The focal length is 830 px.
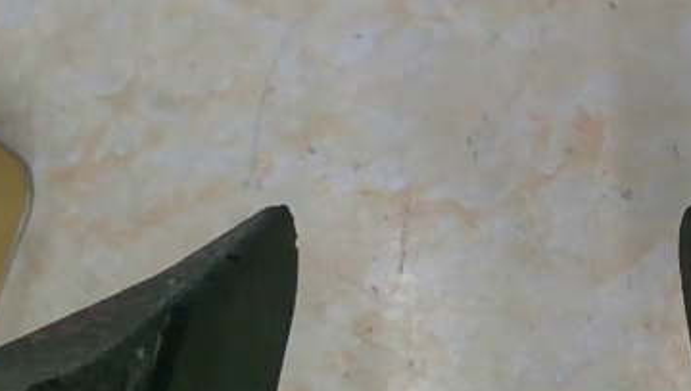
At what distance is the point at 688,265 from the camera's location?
13.7 centimetres

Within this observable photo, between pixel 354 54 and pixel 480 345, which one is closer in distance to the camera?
pixel 480 345

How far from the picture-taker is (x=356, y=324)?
330mm

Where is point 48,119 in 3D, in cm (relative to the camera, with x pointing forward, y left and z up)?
(41.7, 13.5, 3.7)

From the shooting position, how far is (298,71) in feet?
1.12

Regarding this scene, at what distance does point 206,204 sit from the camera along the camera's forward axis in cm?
36.8

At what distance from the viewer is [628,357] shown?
273 mm

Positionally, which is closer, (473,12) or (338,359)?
(473,12)

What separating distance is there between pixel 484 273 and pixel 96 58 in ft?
0.69

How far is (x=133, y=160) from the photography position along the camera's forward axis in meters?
0.39

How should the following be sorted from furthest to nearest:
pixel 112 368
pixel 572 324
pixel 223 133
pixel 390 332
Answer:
pixel 223 133 > pixel 390 332 > pixel 572 324 > pixel 112 368

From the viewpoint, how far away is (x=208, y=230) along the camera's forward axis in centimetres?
36.8

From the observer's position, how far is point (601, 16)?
0.893 feet

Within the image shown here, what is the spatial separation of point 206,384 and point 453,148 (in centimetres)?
20.8

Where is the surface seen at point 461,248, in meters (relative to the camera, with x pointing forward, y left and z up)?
(0.305, -0.043, -0.019)

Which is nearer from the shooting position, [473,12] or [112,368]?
[112,368]

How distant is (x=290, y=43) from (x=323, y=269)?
0.300ft

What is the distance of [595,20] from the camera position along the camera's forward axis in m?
0.27

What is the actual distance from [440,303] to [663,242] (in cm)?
8.6

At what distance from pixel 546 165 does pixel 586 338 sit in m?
0.06

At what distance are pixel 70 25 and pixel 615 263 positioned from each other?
0.27m

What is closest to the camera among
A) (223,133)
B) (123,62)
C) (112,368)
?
(112,368)

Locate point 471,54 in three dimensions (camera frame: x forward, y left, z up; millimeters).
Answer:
(300, -46, 52)
